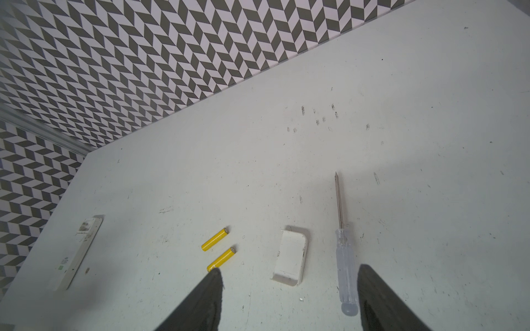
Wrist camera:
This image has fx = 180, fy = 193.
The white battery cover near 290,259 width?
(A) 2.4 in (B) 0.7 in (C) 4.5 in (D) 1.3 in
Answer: D
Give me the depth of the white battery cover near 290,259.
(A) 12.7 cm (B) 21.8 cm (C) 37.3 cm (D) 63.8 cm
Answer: B
